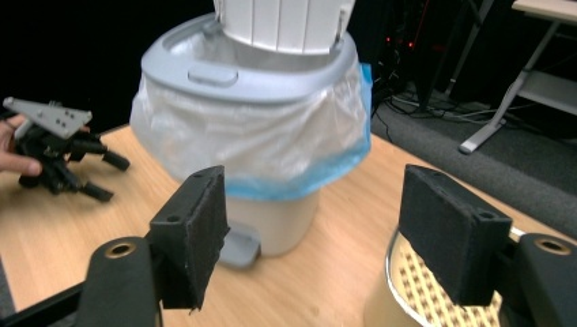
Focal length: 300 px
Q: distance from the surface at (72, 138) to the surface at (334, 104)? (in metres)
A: 0.405 metres
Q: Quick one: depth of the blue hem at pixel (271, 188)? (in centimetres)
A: 26.2 centimetres
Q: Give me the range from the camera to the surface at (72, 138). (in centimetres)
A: 43.5 centimetres
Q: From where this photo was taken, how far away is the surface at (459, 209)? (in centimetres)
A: 7.0 centimetres
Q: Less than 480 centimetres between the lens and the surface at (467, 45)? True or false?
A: true
